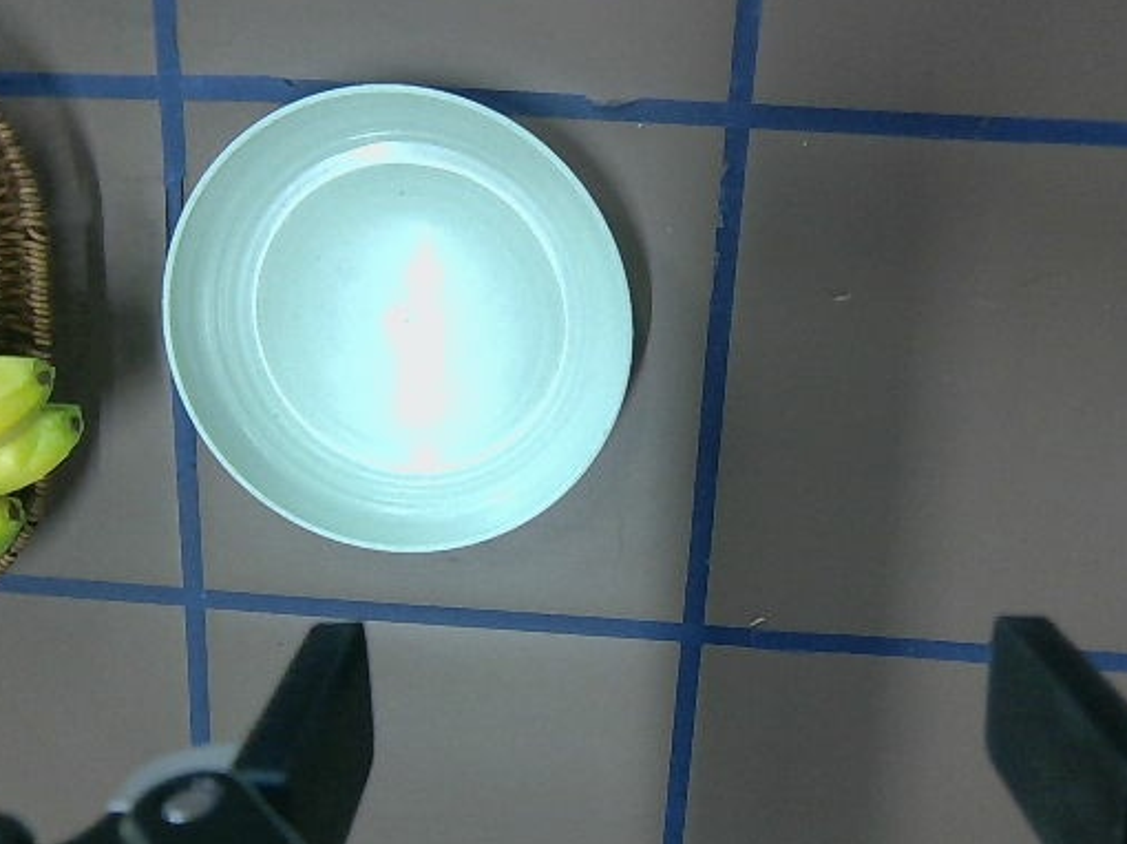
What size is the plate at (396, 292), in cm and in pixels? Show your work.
True span ≈ 19.4 cm
Edges: (164, 318), (630, 318)
Span in the image = 630 - 164 = 466 px
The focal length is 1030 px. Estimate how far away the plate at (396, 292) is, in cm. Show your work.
Distance from the camera = focal length * true span / span in the image = 1030 * 19.4 / 466 = 42.9 cm
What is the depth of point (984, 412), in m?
0.451
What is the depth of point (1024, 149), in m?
0.423
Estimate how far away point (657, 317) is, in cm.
44.8
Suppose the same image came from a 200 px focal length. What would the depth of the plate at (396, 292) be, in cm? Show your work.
Distance from the camera = focal length * true span / span in the image = 200 * 19.4 / 466 = 8.3 cm
